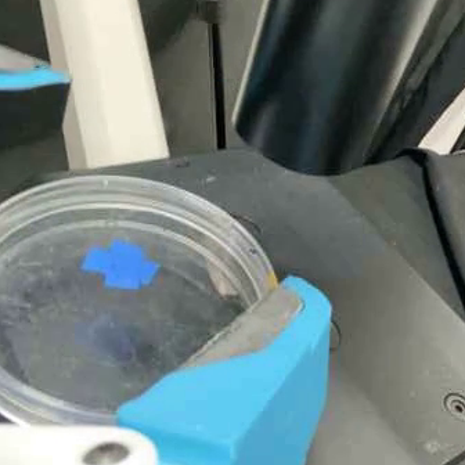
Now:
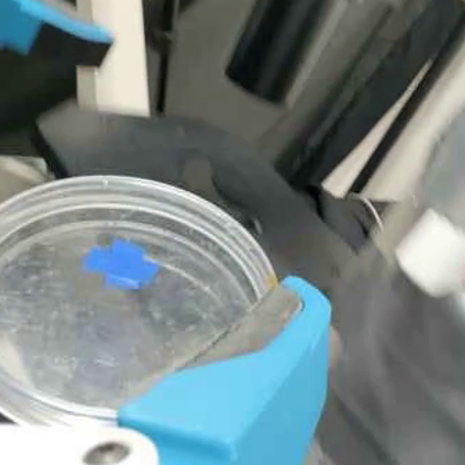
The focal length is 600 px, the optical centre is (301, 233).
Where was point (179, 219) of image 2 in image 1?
moved
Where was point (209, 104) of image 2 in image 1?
hidden
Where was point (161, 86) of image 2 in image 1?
[213, 67]
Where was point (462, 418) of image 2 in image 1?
out of view
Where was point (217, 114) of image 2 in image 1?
hidden
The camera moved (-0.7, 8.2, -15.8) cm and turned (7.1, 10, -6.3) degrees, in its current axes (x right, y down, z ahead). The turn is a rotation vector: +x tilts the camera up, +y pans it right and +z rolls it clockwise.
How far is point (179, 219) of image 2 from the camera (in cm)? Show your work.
Match in image 1: it moved, so can't triangulate
Estimated depth ≈ 14.6 cm
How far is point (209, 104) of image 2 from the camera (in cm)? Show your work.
Match in image 1: hidden, so can't triangulate
Estimated depth ≈ 124.9 cm
